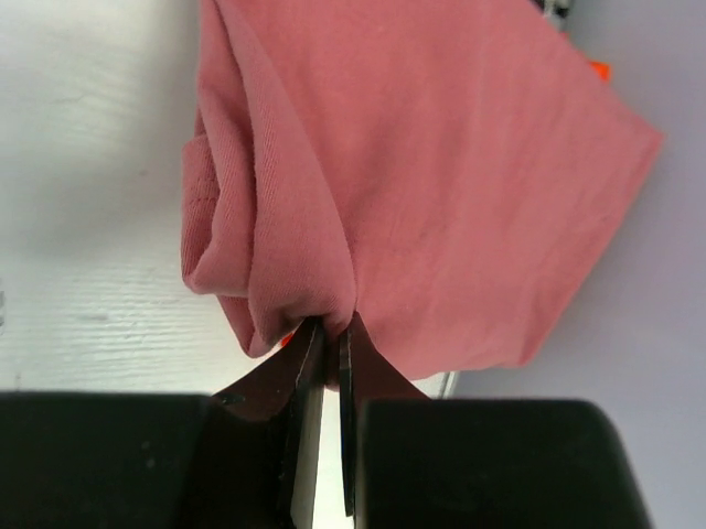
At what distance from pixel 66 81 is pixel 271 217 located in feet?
0.318

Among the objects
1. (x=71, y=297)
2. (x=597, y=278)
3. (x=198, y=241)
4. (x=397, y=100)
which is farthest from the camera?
(x=597, y=278)

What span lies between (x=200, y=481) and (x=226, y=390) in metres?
0.042

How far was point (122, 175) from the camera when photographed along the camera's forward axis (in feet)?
0.567

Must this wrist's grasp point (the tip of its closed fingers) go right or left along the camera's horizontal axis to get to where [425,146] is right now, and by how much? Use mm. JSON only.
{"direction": "right", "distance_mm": 41}

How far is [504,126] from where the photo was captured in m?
0.239

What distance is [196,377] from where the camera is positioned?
21.9cm

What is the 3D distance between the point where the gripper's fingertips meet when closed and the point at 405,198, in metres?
0.083

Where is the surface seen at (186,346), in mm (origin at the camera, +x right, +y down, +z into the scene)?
(-82, 37, 211)

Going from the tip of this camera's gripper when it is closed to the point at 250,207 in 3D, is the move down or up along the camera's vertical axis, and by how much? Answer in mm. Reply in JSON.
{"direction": "up", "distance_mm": 37}

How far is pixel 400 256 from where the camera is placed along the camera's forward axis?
0.213 metres

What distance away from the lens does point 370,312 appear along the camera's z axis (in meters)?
0.209

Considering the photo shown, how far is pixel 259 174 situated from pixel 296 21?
74 millimetres

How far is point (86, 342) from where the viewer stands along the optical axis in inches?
7.23

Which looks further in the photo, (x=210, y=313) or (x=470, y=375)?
(x=470, y=375)

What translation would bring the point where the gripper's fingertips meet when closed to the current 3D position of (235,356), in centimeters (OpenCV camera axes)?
(-5.6, 2.9, 7.9)

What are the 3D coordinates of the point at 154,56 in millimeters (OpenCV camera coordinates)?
(-77, -84, 167)

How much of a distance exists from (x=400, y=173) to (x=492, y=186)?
0.220 feet

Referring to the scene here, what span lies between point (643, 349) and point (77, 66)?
336 millimetres

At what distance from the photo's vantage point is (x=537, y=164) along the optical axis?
0.257 metres

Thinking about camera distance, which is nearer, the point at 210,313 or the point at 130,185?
the point at 130,185

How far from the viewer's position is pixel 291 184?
13.6 cm

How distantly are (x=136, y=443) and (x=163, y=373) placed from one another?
0.639 ft

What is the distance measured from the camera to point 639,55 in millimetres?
288

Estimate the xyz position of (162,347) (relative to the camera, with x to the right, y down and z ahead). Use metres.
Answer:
(-0.090, 0.036, 0.204)

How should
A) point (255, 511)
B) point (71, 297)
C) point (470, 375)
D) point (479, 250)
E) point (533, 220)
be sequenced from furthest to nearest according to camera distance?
point (470, 375) > point (533, 220) > point (479, 250) > point (71, 297) > point (255, 511)

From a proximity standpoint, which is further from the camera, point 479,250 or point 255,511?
point 479,250
